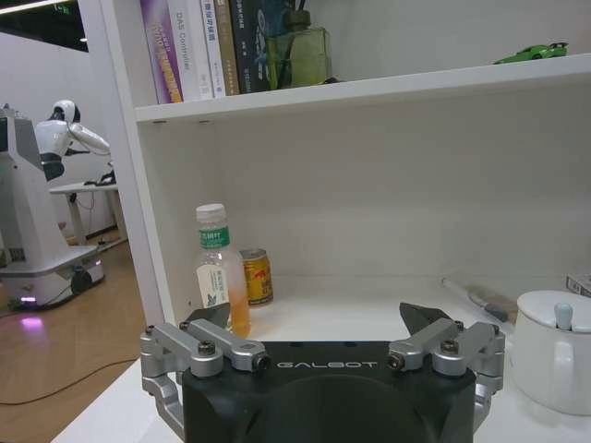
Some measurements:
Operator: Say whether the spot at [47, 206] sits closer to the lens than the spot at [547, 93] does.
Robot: No
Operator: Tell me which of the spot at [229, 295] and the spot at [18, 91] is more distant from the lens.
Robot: The spot at [18, 91]
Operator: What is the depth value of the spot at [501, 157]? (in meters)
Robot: 0.613 meters
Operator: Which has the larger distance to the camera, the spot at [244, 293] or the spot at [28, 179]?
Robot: The spot at [28, 179]
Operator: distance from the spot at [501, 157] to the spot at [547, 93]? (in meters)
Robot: 0.114 meters
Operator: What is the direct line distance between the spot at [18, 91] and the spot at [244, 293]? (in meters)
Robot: 4.067 meters
